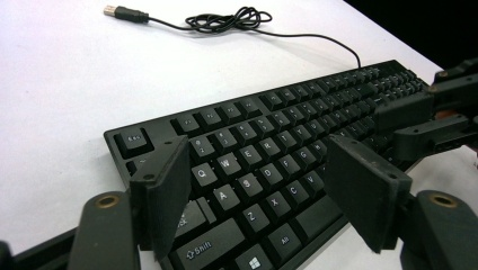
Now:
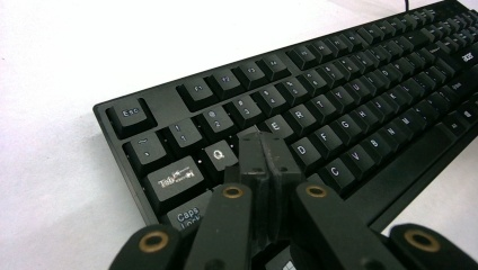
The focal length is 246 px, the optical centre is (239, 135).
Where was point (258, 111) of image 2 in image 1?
[235, 142]
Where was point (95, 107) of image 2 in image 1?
[105, 133]
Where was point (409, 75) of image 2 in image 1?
[357, 118]
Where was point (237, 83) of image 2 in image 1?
[218, 119]
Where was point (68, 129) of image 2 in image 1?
[78, 151]
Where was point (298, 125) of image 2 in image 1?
[265, 153]
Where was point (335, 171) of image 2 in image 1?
[293, 190]
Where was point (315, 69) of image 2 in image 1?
[281, 110]
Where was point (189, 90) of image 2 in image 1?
[181, 123]
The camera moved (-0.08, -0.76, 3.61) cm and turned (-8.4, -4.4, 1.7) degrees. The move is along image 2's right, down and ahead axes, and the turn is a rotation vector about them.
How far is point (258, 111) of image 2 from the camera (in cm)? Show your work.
Same point in image 1: (235, 142)
Lens distortion: small
With the camera's turn undone = (235, 142) rotated by (8.4, 4.4, -1.7) degrees = (254, 106)
Disparity in y = 106 - 111 = -5 px, too small to triangulate
Estimated depth ≈ 13.8 cm
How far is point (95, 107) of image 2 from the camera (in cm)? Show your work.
Same point in image 1: (105, 133)
Lens distortion: small
With the camera's turn undone = (105, 133) rotated by (8.4, 4.4, -1.7) degrees = (127, 101)
Disparity in x = 127 - 95 = 32 px
Pixels from centre = 127 - 239 = -112 px
Depth = (focal length · move right - pixels from centre · move ahead) / disparity = (246 · (-0.08) - (-112) · 3.61) / 32 = (-19.68 - (-404.32)) / 32 = 384.64 / 32 = 12.0 cm
